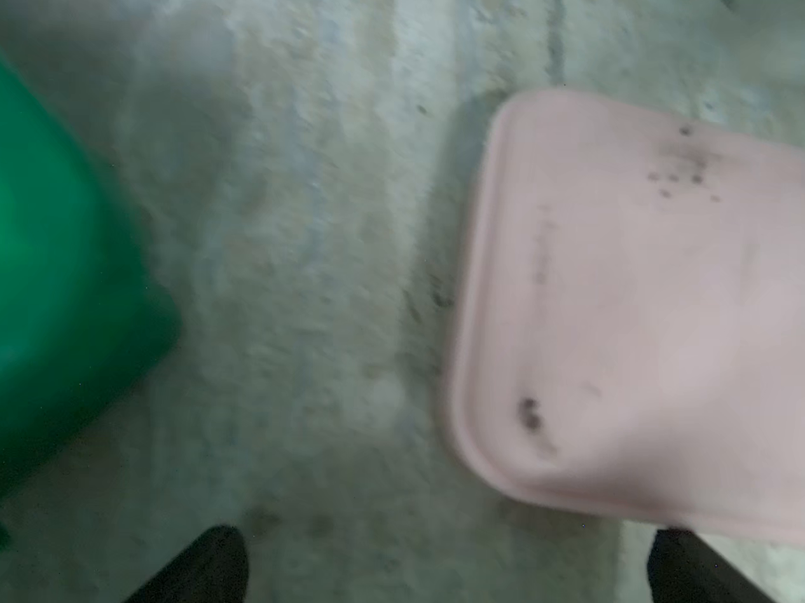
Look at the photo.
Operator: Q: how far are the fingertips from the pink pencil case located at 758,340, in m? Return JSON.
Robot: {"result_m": 0.085}
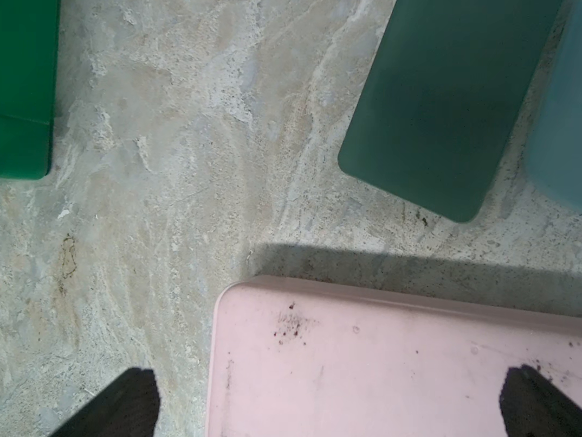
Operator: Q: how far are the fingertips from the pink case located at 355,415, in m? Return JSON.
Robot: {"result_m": 0.081}
